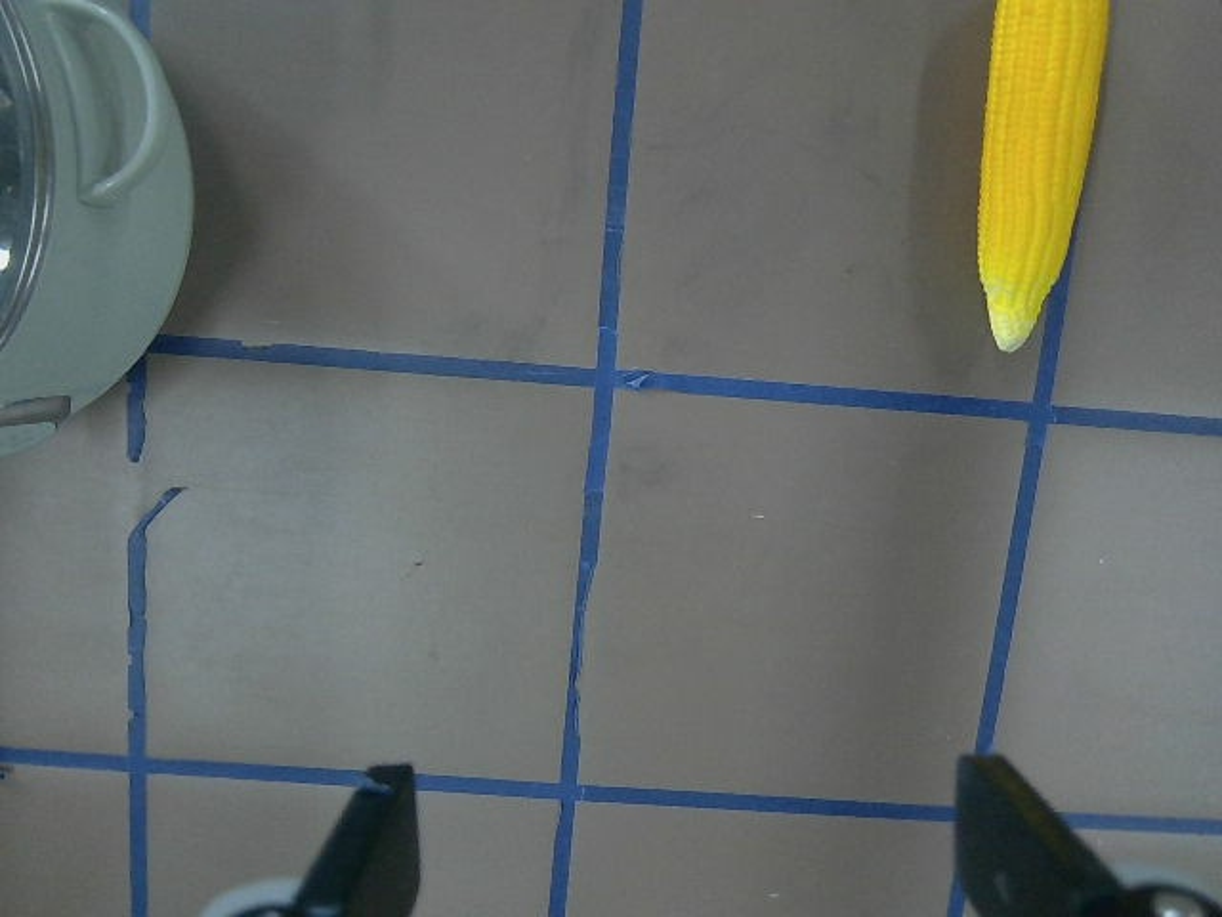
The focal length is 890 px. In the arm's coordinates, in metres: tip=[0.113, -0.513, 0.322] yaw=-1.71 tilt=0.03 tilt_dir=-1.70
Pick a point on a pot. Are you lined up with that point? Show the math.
Pot: pixel (96, 163)
Going straight down, the gripper lands at: (621, 506)
Error right in the image ≈ -0.197 m
Error up in the image ≈ 0.156 m
Image right, in the arm's axes = (cos(yaw), sin(yaw)) = (cos(-1.71), sin(-1.71)) = (-0.139, -0.990)
Image up, in the arm's axes = (-sin(yaw), cos(yaw)) = (0.990, -0.139)
Move = error right × image right + error up × image up = -0.197 × (-0.139, -0.990) + 0.156 × (0.990, -0.139) = (0.182, 0.173) m
Target = tip + move = (0.113, -0.513) + (0.182, 0.173) = (0.295, -0.340) m
Length of the move = √(0.182² + 0.173²) = 0.251 m
Lined up (within 0.02 m)? 0.251 ≥ 0.02, so no
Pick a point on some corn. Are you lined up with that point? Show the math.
Corn: pixel (1051, 42)
Going straight down, the gripper lands at: (621, 506)
Error right in the image ≈ 0.201 m
Error up in the image ≈ 0.219 m
Image right, in the arm's axes = (cos(yaw), sin(yaw)) = (cos(-1.71), sin(-1.71)) = (-0.139, -0.990)
Image up, in the arm's axes = (-sin(yaw), cos(yaw)) = (0.990, -0.139)
Move = error right × image right + error up × image up = 0.201 × (-0.139, -0.990) + 0.219 × (0.990, -0.139) = (0.189, -0.229) m
Target = tip + move = (0.113, -0.513) + (0.189, -0.229) = (0.302, -0.742) m
Length of the move = √(0.189² + (-0.229)²) = 0.297 m
Lined up (within 0.02 m)? 0.297 ≥ 0.02, so no
